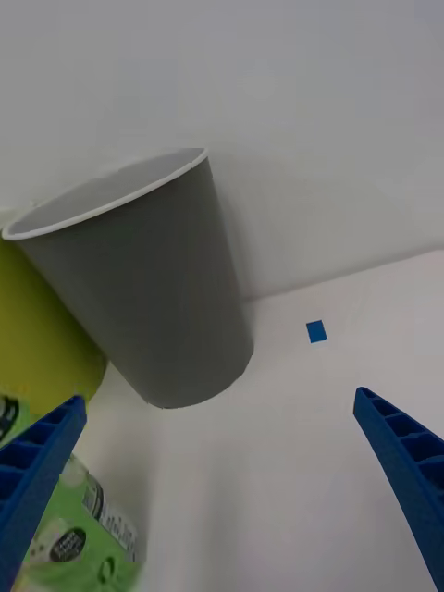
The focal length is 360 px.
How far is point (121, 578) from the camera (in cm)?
25.2
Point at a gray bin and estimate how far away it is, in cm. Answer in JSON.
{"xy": [152, 268], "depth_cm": 30.2}
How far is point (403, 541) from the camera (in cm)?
22.8
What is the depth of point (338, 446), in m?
0.295
